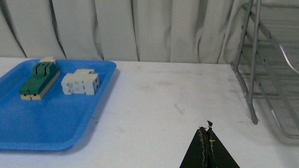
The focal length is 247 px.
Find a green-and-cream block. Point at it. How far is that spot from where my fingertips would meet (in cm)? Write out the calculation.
Where the fingertips would meet: at (200, 128), depth ≈ 10.2 cm
Green-and-cream block: at (39, 80), depth ≈ 56.3 cm
Ahead = object depth − fingertip depth = 56.3 − 10.2 = 46.1 cm
Right of the fingertips ≈ -33.0 cm
Down from the fingertips ≈ -1.3 cm
Straight-line distance = √(ahead² + right² + down²) = √(46.1² + (-33.0)² + (-1.3)²) = 56.7 cm
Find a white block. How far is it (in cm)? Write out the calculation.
Pixel: (81, 81)
Edge pixels: (62, 80), (99, 82)
Apparent span = √((99 − 62)² + (82 − 80)²) = 37 px
Actual span ≈ 8.0 cm
Distance from the camera = focal length × actual span / apparent span = 247 × 8.0 / 37 = 53.4 cm
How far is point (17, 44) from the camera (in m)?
0.690
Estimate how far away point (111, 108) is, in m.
0.542
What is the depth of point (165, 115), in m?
0.526
